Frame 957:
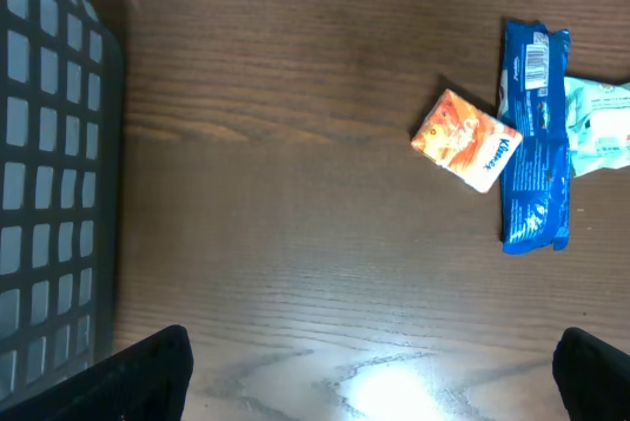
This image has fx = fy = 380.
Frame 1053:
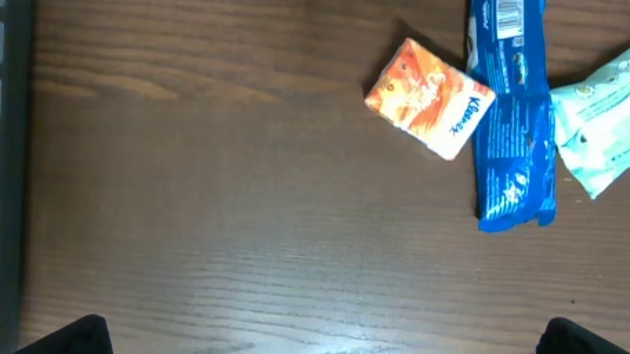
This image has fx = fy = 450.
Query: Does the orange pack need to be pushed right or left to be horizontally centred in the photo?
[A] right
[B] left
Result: [B] left
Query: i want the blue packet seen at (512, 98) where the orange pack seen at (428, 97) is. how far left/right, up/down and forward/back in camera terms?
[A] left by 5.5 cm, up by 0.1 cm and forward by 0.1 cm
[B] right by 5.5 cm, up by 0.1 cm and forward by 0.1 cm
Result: [A] left by 5.5 cm, up by 0.1 cm and forward by 0.1 cm
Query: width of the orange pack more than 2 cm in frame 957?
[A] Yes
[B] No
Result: [A] Yes
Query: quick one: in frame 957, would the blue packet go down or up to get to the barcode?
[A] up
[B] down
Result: [A] up
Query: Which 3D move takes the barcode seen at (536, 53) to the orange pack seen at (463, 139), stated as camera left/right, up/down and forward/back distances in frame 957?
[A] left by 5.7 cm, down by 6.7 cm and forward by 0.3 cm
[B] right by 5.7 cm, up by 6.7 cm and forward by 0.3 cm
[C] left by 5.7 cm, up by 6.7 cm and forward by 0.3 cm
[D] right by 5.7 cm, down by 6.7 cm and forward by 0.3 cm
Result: [A] left by 5.7 cm, down by 6.7 cm and forward by 0.3 cm
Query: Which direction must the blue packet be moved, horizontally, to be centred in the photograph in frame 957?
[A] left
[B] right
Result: [A] left
